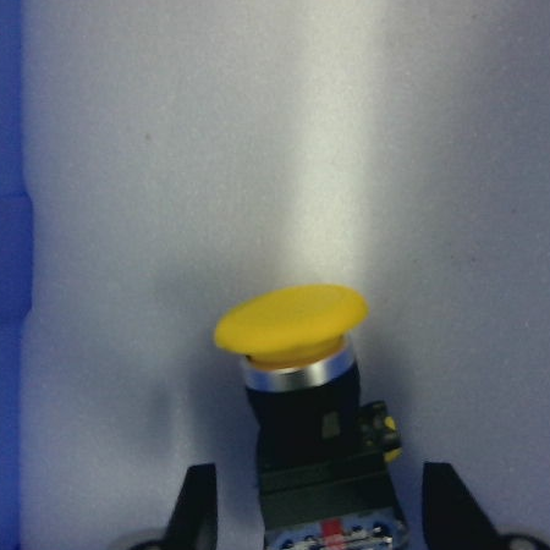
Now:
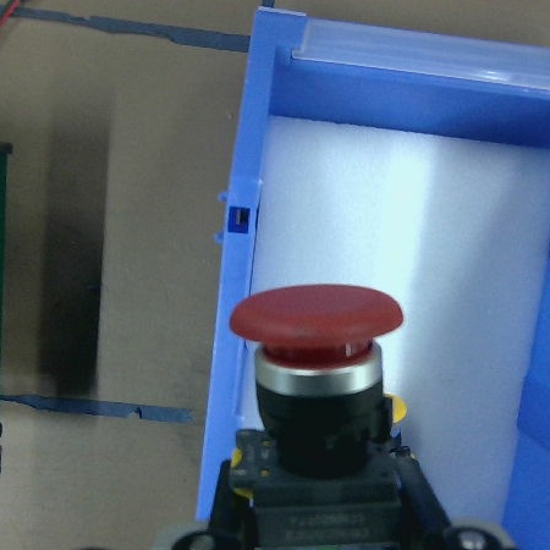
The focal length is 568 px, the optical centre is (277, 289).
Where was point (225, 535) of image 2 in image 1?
on the gripper
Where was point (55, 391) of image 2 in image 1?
out of view
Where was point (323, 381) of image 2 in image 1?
moved
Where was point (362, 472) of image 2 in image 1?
moved
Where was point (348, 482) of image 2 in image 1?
moved
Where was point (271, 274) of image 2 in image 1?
[68, 27]
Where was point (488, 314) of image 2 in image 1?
out of view
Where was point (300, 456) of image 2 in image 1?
moved
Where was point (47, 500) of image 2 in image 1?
out of view
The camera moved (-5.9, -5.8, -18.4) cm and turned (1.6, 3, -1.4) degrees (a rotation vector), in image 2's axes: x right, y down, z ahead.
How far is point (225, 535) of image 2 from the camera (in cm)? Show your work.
Same point in image 1: it moves with the camera, so can't triangulate
Depth ≈ 11.7 cm
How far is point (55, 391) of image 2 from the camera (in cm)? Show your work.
Same point in image 1: out of view, so can't triangulate
Depth ≈ 37.1 cm
